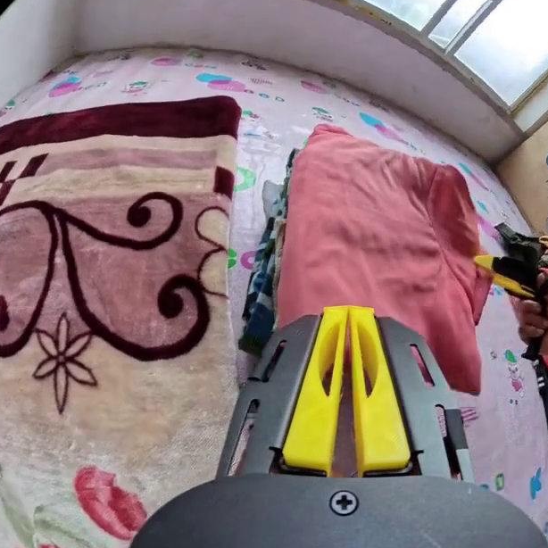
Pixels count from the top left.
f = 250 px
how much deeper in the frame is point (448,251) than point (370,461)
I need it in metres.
0.250
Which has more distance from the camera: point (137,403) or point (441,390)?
point (137,403)
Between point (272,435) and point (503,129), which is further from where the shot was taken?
point (503,129)
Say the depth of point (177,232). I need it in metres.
0.397
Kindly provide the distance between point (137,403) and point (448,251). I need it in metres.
0.458
